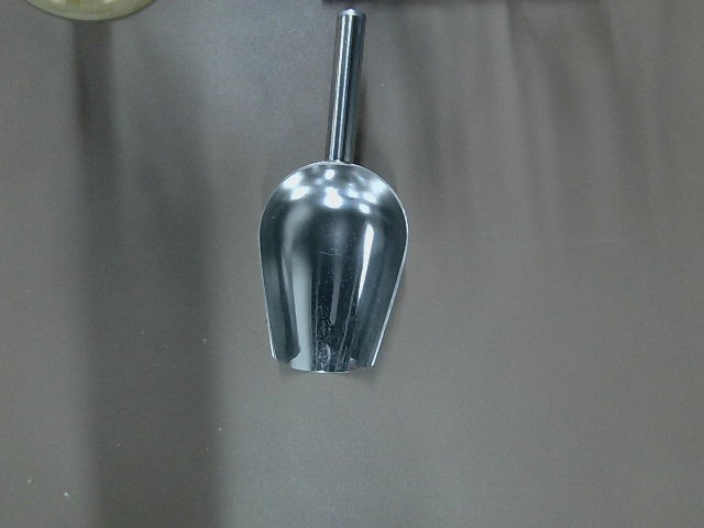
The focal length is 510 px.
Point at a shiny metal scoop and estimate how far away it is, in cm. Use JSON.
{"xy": [333, 233], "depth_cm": 32.9}
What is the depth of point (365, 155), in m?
0.37
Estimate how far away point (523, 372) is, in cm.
37.6
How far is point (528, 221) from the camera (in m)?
0.38
